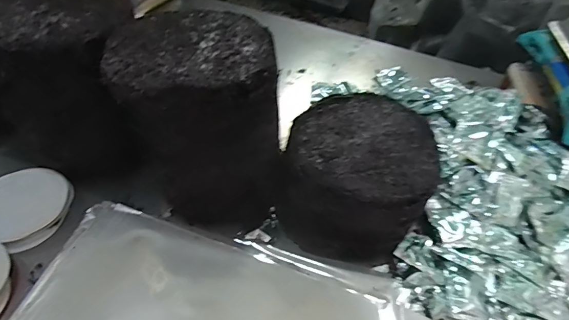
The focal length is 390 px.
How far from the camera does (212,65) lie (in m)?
0.456

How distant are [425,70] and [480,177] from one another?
0.455m

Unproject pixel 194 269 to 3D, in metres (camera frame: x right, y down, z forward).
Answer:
(-0.123, 0.150, 0.519)

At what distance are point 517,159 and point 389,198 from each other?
0.290 m

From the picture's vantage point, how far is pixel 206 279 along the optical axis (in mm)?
511

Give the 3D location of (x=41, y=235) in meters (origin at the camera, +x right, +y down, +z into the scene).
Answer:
(-0.356, 0.112, 0.552)

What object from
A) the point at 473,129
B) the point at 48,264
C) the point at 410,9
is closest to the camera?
the point at 48,264

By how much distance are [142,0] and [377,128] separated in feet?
2.608

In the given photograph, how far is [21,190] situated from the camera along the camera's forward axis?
1.912 feet

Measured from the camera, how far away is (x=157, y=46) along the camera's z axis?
1.543 feet

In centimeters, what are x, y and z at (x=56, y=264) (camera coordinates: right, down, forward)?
(-30.7, 14.1, 50.5)

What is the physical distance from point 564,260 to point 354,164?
32.9 centimetres

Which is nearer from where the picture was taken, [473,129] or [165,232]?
[165,232]

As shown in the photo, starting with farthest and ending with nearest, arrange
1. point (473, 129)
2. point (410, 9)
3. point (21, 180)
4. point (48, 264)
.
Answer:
point (410, 9) → point (473, 129) → point (21, 180) → point (48, 264)

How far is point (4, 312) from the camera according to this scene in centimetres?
46.0

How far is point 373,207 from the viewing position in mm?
474

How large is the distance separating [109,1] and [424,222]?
568 millimetres

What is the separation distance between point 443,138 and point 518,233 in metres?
0.180

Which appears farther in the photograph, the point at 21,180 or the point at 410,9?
the point at 410,9

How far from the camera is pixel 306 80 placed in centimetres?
89.0

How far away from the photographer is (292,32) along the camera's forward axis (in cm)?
126.8

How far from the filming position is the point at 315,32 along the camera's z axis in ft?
4.154

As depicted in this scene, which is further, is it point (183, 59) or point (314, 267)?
point (314, 267)
